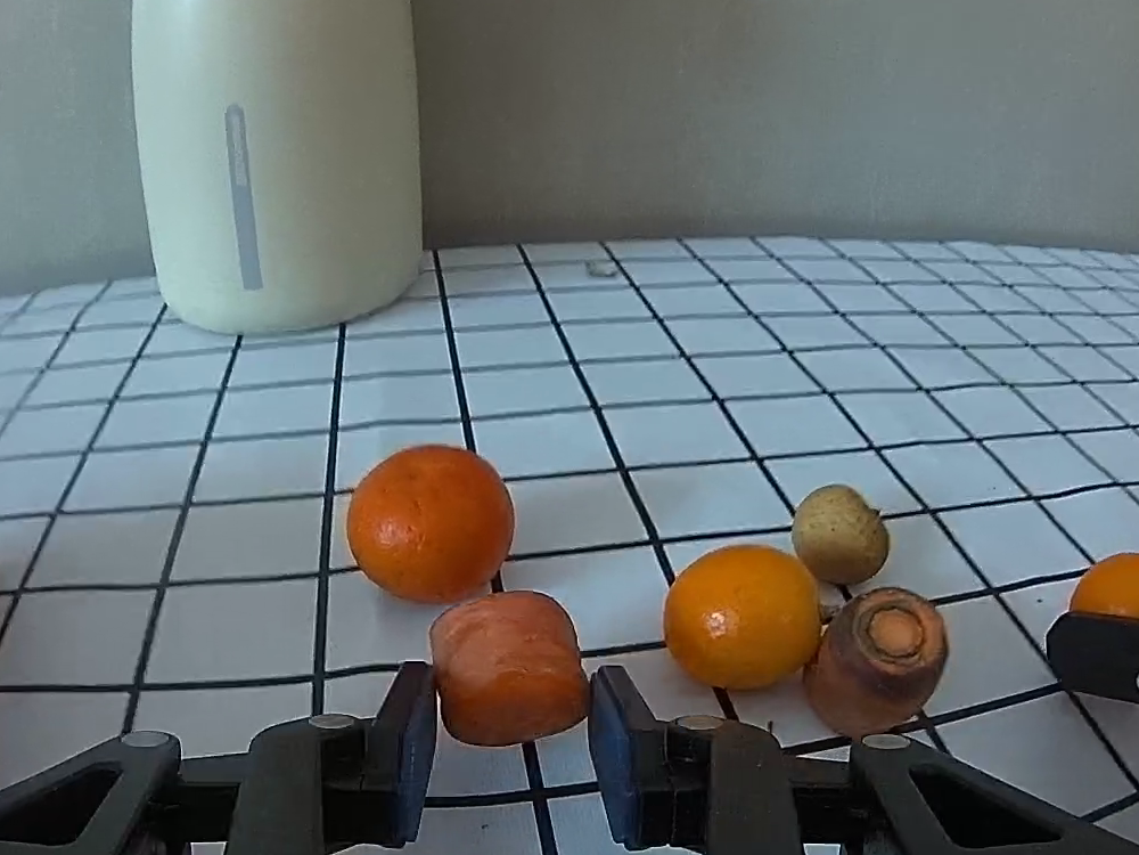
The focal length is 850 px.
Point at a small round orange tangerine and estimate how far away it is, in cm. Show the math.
Location: (739, 617)
Opposite edges: (663, 617), (820, 617)
Size in pixels = 820 - 663 = 157 px
Actual size ≈ 3.6 cm
Depth = focal length · actual size / size in pixels = 850 · 3.6 / 157 = 19.5 cm
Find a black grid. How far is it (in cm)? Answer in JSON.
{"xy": [1037, 410], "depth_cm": 31.9}
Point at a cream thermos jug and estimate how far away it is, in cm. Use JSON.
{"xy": [277, 112], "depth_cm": 31.9}
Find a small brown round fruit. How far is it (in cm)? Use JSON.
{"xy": [878, 662], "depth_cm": 16.9}
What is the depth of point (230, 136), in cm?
31.8
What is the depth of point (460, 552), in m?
0.210
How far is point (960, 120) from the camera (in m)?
0.488
